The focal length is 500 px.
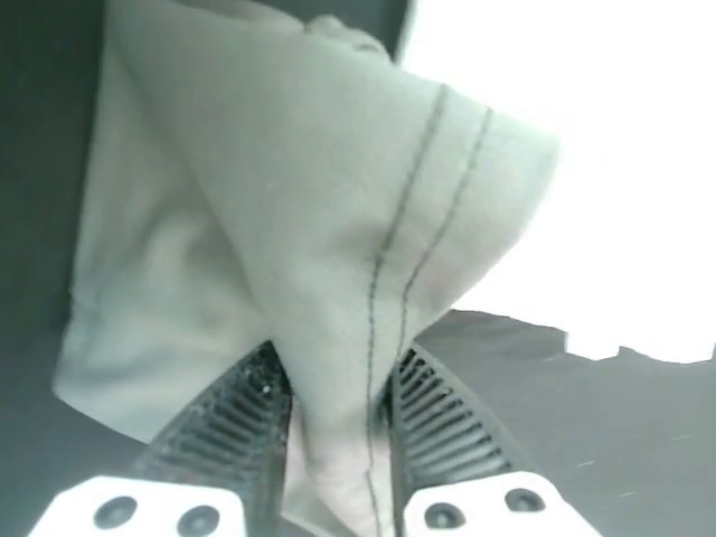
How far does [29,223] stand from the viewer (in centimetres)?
20.5

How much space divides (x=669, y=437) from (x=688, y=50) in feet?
0.596

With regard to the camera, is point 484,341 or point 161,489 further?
point 484,341

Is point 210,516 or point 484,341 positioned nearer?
point 210,516

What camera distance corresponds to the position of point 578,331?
0.236 meters

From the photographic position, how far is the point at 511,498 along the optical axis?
0.305 ft

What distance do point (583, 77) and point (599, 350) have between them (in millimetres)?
123

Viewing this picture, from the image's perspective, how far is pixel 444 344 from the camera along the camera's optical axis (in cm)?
23.1

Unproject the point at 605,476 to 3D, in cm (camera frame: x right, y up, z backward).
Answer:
(11.8, -10.5, -25.6)

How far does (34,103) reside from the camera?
19.6 cm

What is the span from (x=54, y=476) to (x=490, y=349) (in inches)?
8.25

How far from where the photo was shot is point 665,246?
22.9 centimetres

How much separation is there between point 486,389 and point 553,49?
0.151 metres

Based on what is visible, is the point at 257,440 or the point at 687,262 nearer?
the point at 257,440

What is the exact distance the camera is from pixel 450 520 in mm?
90

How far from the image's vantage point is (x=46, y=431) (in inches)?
8.92

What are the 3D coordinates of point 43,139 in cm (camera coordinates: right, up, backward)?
(-12.9, 5.1, -19.9)

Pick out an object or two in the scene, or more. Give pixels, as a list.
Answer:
- white folded shirt (324, 168)
